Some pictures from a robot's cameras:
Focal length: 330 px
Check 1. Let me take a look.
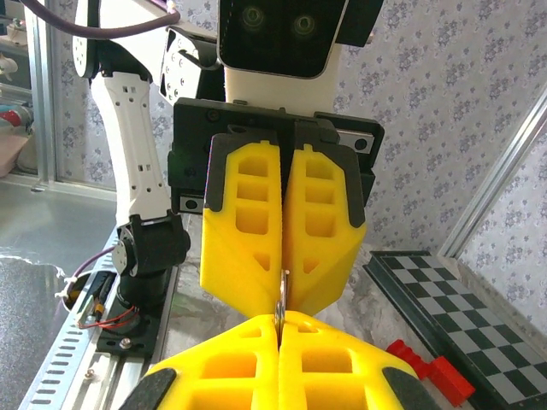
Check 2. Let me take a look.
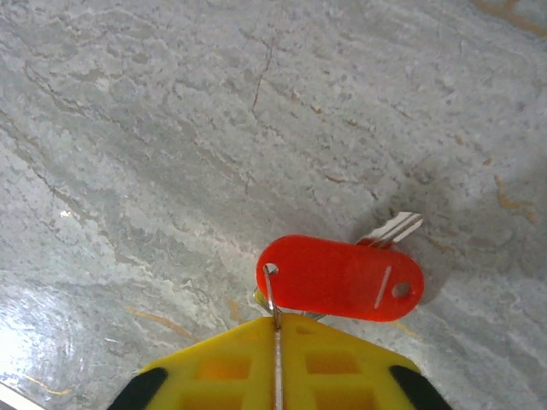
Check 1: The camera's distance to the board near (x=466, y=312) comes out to 62.7 centimeters.
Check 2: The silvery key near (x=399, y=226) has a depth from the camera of 9.7 centimeters.
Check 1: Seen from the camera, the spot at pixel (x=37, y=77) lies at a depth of 60.9 centimeters.
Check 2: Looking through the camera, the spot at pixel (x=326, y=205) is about 10.1 centimeters away.
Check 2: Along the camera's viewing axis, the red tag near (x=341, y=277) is 9.2 centimeters out.
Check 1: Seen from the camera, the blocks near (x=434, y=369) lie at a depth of 50.3 centimeters.
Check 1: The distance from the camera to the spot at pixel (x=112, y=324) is 43.5 centimeters.
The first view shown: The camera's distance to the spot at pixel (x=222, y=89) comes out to 24.3 centimeters.
